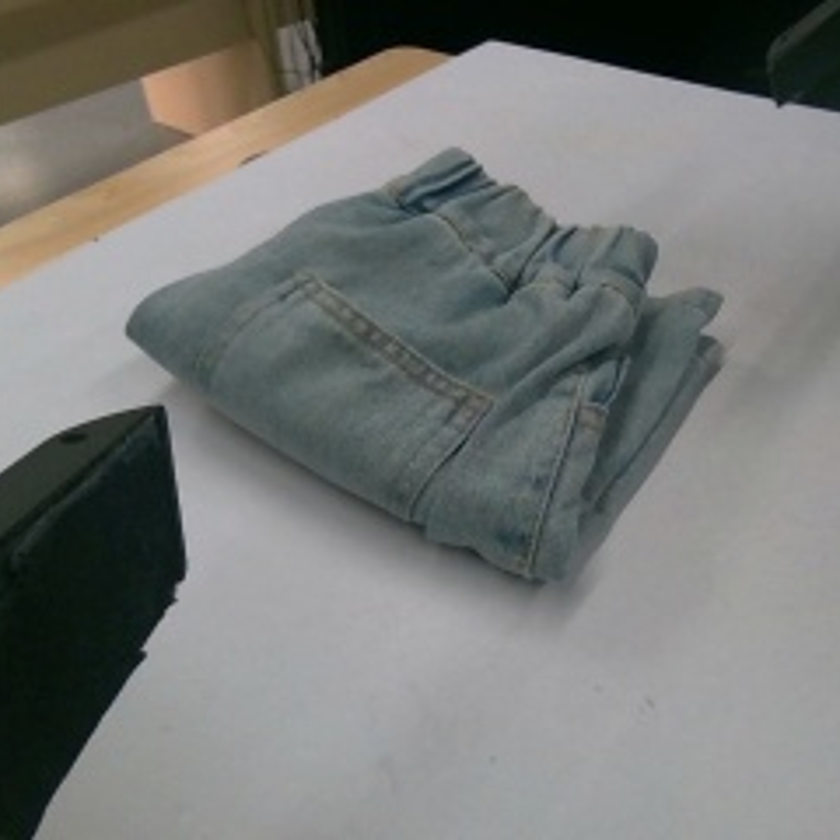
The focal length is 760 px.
Query: would the shorts seen at (x=432, y=383) be more than 10 inches across
True or false?
Result: false
Query: The shorts seen at (x=432, y=383) is how far from the camera? Reply in plain English.
Result: I'd estimate 10.5 inches.
